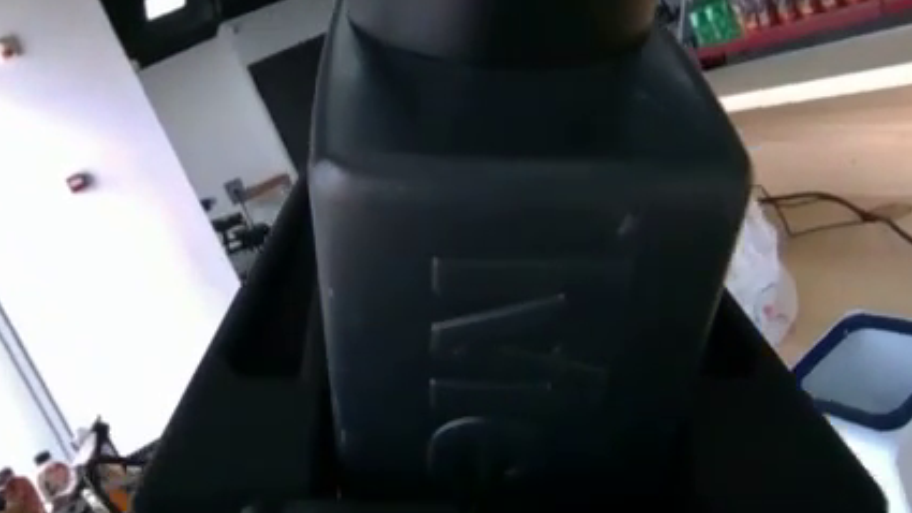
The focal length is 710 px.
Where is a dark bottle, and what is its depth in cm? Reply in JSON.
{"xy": [520, 116], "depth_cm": 6.1}
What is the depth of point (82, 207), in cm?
343.7
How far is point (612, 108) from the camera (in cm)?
6.2
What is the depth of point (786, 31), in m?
2.172
